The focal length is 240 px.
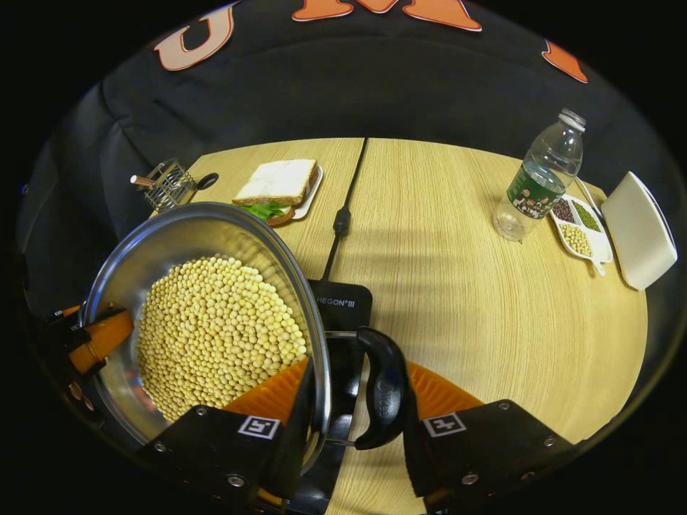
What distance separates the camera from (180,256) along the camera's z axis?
192 millimetres

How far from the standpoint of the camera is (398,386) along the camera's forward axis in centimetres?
9.4

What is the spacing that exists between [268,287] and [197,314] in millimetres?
76

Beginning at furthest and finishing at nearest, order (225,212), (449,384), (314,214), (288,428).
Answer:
(314,214) → (225,212) → (449,384) → (288,428)

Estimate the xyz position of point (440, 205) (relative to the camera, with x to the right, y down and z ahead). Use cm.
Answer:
(15.3, -9.4, 33.3)

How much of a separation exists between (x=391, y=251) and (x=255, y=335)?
20.1 centimetres

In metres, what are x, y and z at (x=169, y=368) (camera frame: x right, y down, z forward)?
(-0.164, 0.115, 0.142)

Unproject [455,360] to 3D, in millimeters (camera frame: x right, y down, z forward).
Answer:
(119, 123, 199)

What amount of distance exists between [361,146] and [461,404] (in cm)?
50.8

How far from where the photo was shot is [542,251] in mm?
265

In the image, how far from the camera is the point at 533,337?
0.198m

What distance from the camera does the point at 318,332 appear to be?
0.107 meters

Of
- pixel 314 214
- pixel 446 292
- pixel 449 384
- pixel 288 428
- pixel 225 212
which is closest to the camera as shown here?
pixel 288 428

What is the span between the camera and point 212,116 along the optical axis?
0.433 m

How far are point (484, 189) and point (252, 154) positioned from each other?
1.684 feet

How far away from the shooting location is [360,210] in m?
0.335

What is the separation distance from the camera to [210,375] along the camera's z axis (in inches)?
5.67

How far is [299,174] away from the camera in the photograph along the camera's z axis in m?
0.332

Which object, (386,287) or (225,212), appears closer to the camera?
(225,212)

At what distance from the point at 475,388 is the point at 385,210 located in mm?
295

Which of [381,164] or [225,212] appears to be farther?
[381,164]

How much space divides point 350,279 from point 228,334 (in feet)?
0.507

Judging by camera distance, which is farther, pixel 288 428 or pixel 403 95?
pixel 403 95
